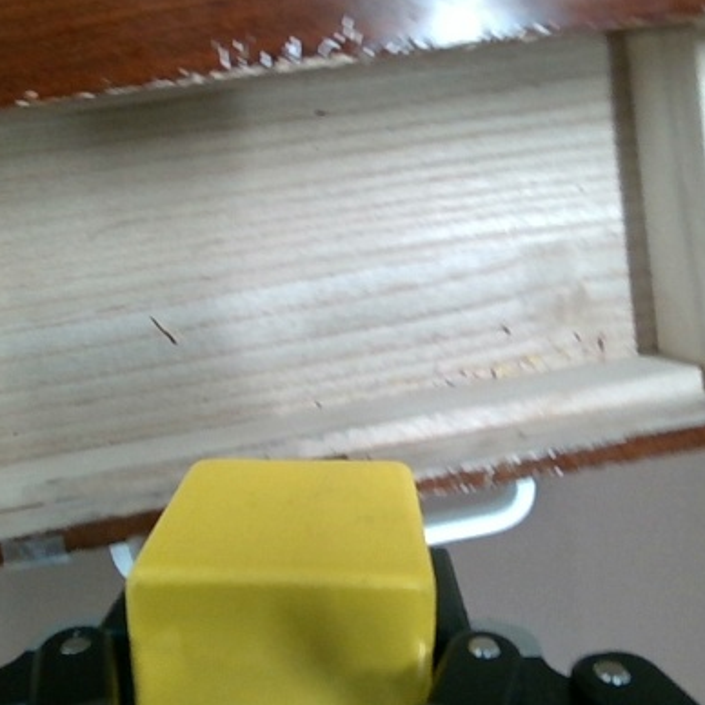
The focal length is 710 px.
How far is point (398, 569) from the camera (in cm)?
11.5
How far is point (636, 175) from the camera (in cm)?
29.2
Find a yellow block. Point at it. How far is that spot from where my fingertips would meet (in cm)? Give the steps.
Where the fingertips would meet: pixel (303, 585), depth ≈ 16.4 cm
Yellow block: pixel (282, 576), depth ≈ 11.1 cm
Ahead = object depth - fingertip depth = 11.1 - 16.4 = -5.3 cm
Right of the fingertips ≈ 0.0 cm
Down from the fingertips ≈ -2.1 cm
Distance = √(ahead² + right² + down²) = √((-5.3)² + 0.0² + (-2.1)²) = 5.7 cm
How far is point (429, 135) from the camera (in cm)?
28.6
